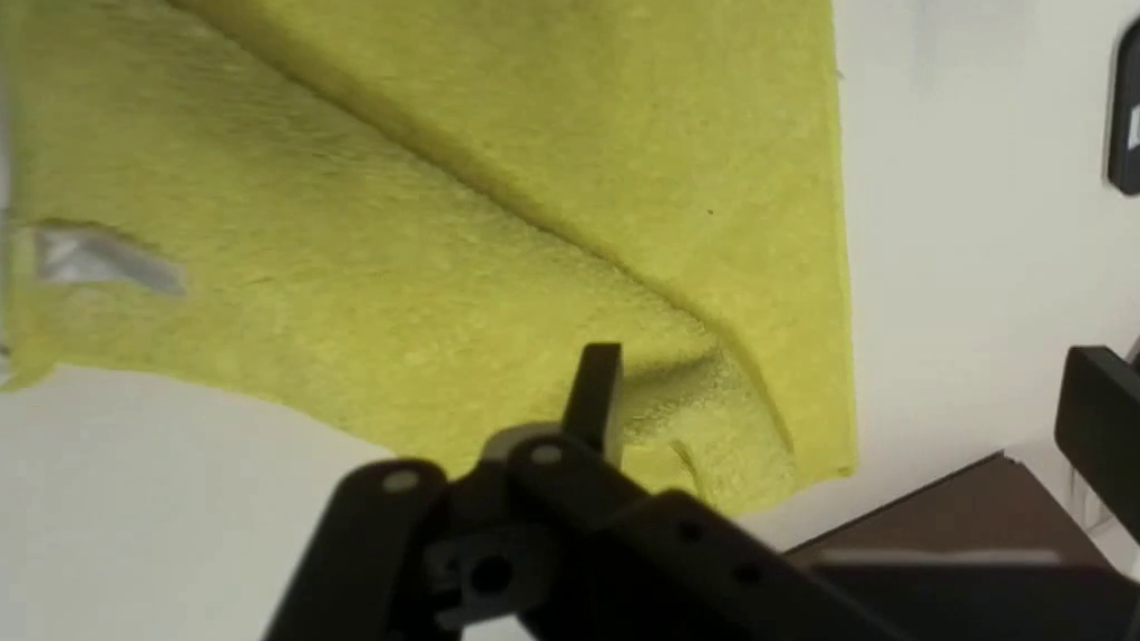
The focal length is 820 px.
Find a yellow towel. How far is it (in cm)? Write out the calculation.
Position in the image: (426, 83)
Opposite edges: (15, 181), (838, 181)
Span in the image = 838 - 15 = 823 px
Physical span ≈ 23.4 cm
Distance from the camera = focal length * physical span / span in the image = 820 * 23.4 / 823 = 23.3 cm
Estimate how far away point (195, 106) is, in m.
0.20
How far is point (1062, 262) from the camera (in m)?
0.38
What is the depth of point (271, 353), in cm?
24.6
